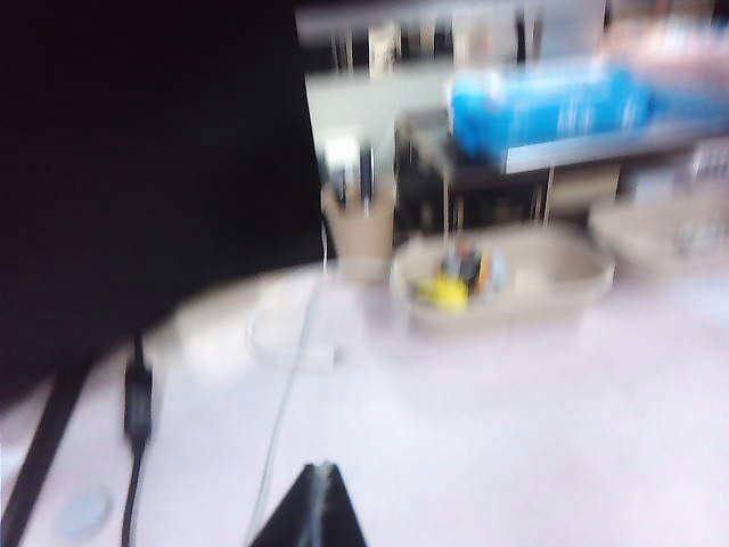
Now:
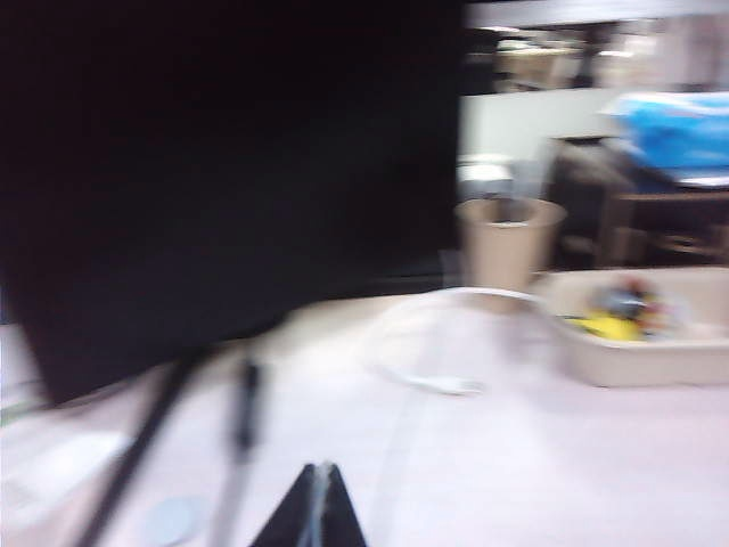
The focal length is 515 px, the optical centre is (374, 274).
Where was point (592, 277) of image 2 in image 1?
[433, 247]
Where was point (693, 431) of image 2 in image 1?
[508, 368]
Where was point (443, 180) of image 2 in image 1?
[301, 172]
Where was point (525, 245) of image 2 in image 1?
[378, 226]
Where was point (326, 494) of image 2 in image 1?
on the gripper
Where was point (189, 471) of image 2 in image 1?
[94, 475]
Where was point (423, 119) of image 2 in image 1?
[271, 121]
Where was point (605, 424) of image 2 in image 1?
[445, 373]
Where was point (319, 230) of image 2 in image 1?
[187, 237]
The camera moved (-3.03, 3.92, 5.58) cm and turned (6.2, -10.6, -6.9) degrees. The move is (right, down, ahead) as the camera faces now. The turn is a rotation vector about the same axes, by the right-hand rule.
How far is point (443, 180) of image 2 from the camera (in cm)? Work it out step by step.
Same point in image 1: (301, 172)
Lens distortion: small
Without the rotation = (301, 172) rotated by (-6.2, 10.6, 6.9) degrees = (406, 227)
Parallax in y = 227 − 180 = 47 px
Pixels from centre = 227 − 274 = -47 px
Depth = (focal length × move down − pixels from centre × move ahead) / parallax = (515 × 3.92 − (-47) × 5.58) / 47 = (2018.8 − (-262.26)) / 47 = 2281.06 / 47 = 48.5 cm
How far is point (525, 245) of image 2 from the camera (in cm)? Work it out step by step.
Same point in image 1: (378, 226)
Lens distortion: small
Without the rotation = (378, 226) rotated by (-6.2, 10.6, 6.9) degrees = (477, 288)
Parallax in x = 477 − 525 = -48 px
Pixels from centre = 477 − 374 = 103 px
Depth = (focal length × move right − pixels from centre × move ahead) / parallax = (515 × (-3.03) − 103 × 5.58) / (-48) = (-1560.45 − 574.74) / (-48) = -2135.19 / (-48) = 44.5 cm
